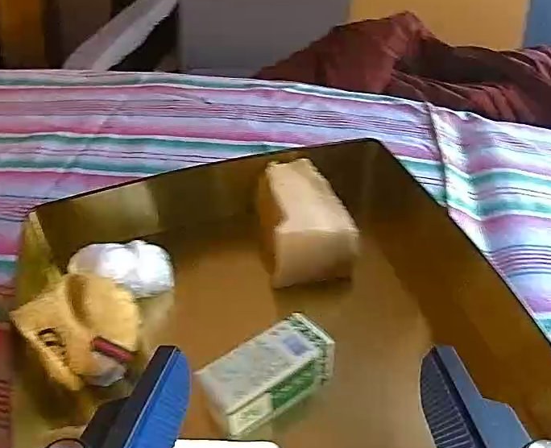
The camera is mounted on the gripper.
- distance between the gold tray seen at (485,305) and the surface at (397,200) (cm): 11.3
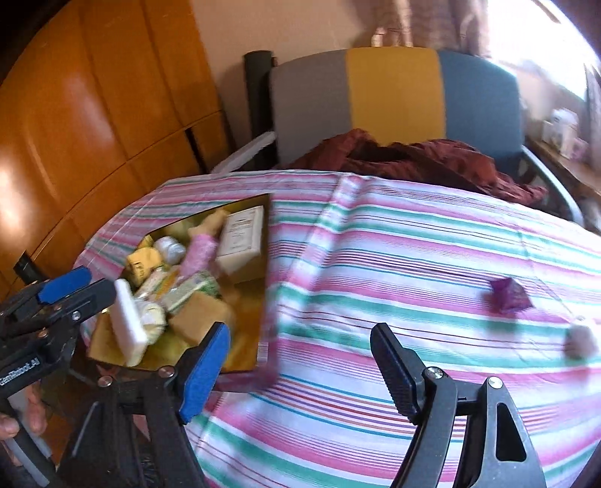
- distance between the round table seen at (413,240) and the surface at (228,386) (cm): 28.9
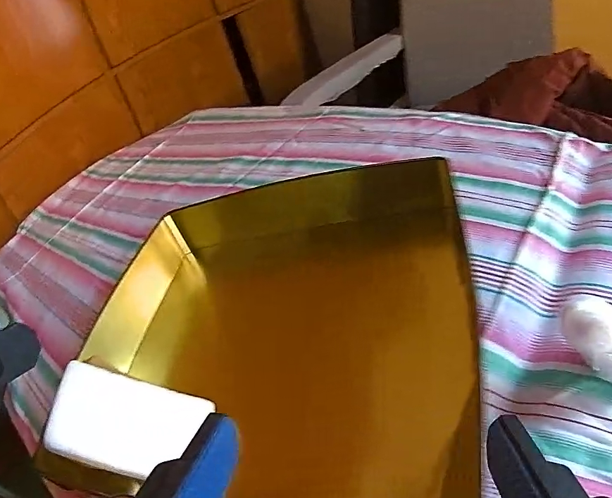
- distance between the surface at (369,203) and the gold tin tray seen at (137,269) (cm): 21.4
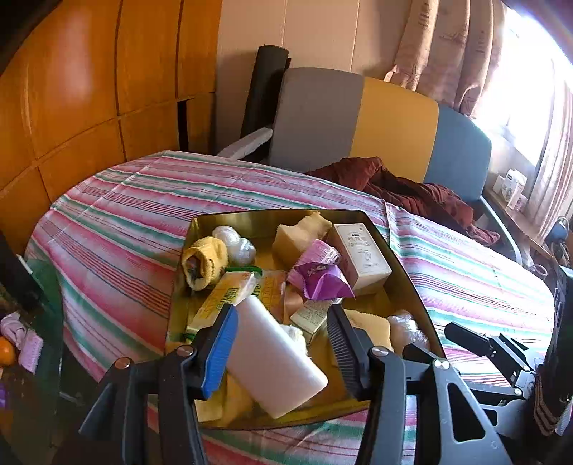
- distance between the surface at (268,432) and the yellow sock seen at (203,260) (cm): 19.7
